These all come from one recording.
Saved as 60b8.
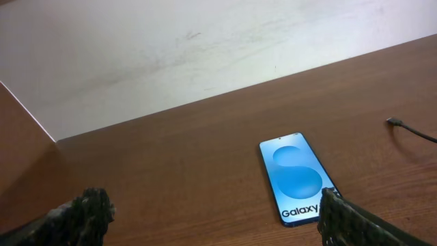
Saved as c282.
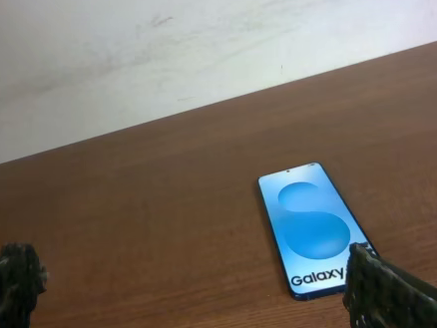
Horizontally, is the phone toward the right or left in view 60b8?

Right.

